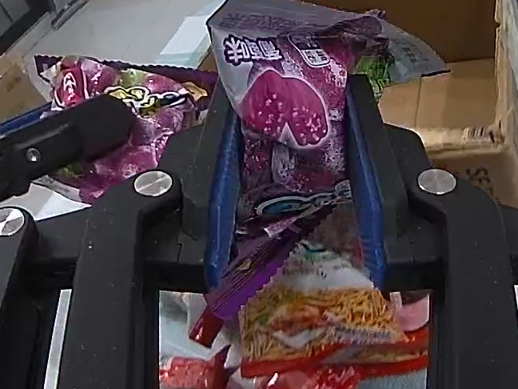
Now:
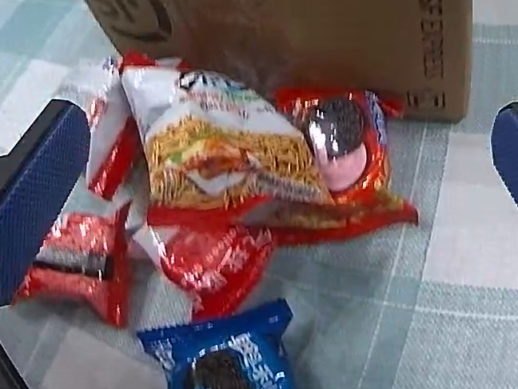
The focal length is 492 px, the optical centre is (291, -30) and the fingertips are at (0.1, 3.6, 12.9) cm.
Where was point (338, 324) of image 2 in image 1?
out of view
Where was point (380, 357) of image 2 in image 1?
out of view
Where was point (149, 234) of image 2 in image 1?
[244, 378]
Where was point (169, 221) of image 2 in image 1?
[259, 372]
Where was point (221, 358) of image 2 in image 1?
out of view
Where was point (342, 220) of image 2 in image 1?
[416, 353]
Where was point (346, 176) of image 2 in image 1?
[418, 318]
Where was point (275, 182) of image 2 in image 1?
[351, 331]
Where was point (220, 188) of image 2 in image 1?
[302, 342]
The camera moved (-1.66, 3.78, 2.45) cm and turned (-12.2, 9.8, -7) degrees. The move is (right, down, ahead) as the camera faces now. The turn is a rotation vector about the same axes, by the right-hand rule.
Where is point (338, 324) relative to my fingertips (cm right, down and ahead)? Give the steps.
Match in image 1: out of view, so can't triangulate
Depth by eye ≈ 17.4 cm
Right of the camera ≈ 2.1 cm
Down from the camera ≈ 15.5 cm
From the fingertips = (right, down, depth) − fingertips = (2.1, 15.5, 17.4) − (0.1, 3.6, 12.9) = (2.0, 11.9, 4.5) cm
Would the fingertips close on that exact spot? no
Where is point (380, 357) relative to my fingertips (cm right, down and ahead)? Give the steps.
Match in image 1: out of view, so can't triangulate
Depth by eye ≈ 15.7 cm
Right of the camera ≈ 3.7 cm
Down from the camera ≈ 16.3 cm
From the fingertips = (right, down, depth) − fingertips = (3.7, 16.3, 15.7) − (0.1, 3.6, 12.9) = (3.6, 12.7, 2.8) cm
Would the fingertips close on that exact spot? no
